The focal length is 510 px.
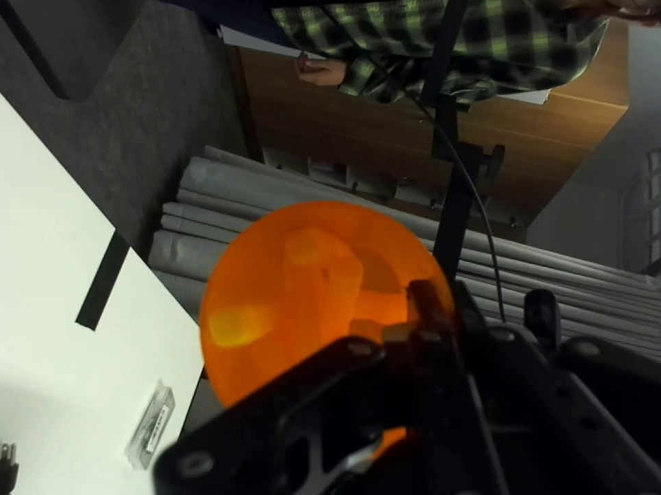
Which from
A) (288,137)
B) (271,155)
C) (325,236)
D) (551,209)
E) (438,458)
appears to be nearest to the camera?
(438,458)

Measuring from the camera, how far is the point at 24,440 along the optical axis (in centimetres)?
51.0

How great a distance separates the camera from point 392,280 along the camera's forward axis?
0.182 meters

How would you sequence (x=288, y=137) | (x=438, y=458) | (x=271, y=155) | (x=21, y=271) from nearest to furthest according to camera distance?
(x=438, y=458)
(x=21, y=271)
(x=288, y=137)
(x=271, y=155)

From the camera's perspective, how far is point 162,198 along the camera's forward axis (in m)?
2.420

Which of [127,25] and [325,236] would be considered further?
[127,25]

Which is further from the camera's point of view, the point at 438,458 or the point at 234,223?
the point at 234,223

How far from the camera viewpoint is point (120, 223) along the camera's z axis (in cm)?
210.2

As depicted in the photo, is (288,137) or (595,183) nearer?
(288,137)

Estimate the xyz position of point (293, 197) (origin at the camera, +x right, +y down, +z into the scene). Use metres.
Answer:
(-0.182, -0.248, 2.515)

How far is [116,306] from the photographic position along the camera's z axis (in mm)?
629

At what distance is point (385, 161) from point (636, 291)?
1.878 meters

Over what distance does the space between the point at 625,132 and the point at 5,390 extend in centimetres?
408.7

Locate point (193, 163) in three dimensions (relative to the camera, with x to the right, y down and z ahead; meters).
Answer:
(-0.679, -0.417, 2.531)

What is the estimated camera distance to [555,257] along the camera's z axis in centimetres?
320.9

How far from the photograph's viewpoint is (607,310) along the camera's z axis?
3196mm

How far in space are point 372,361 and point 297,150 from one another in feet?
11.969

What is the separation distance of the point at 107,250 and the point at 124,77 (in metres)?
1.534

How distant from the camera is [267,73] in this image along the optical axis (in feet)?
9.710

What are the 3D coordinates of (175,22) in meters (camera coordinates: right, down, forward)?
(-0.661, -0.963, 2.175)

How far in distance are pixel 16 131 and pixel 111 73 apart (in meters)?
1.578

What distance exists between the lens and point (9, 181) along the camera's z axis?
406 mm

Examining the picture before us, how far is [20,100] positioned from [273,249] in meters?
1.530
